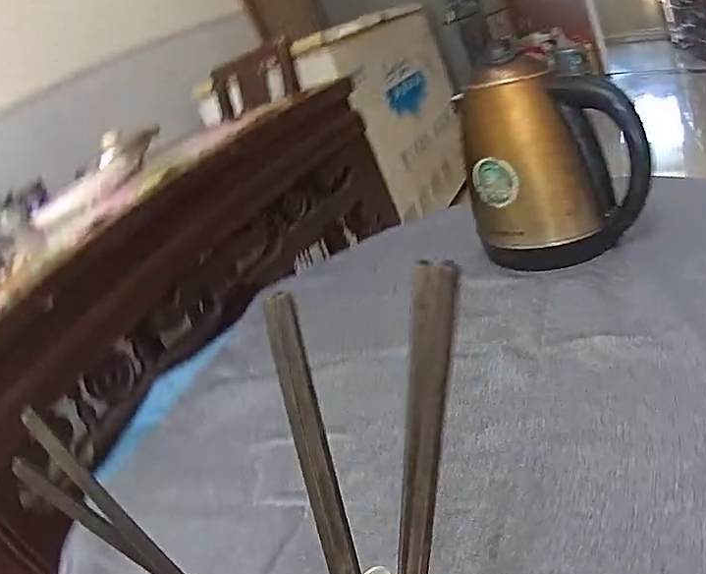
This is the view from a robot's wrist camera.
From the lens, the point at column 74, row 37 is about 6 ft away.
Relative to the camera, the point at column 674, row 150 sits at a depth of 8 ft.
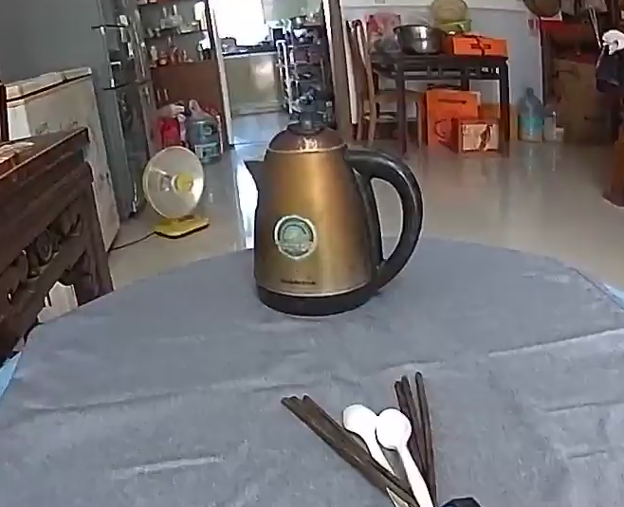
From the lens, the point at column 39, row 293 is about 3 ft away.
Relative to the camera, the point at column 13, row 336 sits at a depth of 2 ft.
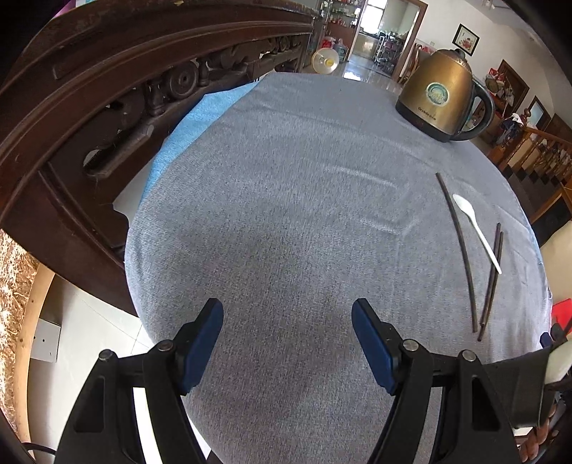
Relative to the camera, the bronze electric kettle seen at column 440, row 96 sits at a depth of 1 ft.
